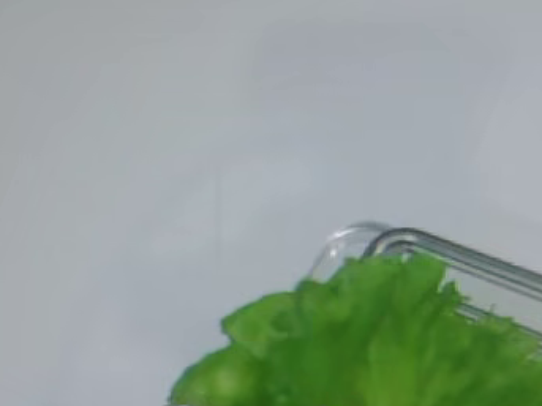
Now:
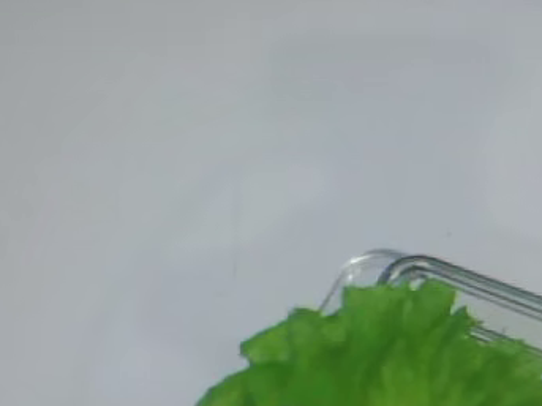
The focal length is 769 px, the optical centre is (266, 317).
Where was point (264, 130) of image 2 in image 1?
[251, 98]
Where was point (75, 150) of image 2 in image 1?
[54, 118]
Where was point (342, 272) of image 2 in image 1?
[325, 247]
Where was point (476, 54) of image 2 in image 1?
[471, 20]
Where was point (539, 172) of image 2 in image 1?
[534, 144]
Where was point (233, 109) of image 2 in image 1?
[218, 76]
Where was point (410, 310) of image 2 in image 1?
[398, 285]
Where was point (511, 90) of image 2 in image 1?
[507, 58]
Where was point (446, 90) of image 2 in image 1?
[440, 58]
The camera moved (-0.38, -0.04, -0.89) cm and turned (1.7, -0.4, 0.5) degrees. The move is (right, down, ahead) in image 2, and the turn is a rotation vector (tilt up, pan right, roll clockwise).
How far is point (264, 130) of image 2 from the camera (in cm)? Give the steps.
In image 1: (251, 98)
Lens distortion: small
With the camera's turn undone = (251, 98) rotated by (-1.7, 0.4, -0.5) degrees = (255, 123)
Disparity in x = 255 − 264 = -9 px, too small to triangulate
Depth ≈ 30.6 cm
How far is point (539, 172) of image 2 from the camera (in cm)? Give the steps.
In image 1: (534, 144)
Lens distortion: small
With the camera's turn undone = (534, 144) rotated by (-1.7, 0.4, -0.5) degrees = (537, 165)
Disparity in y = 165 − 172 = -7 px, too small to triangulate
Depth ≈ 26.5 cm
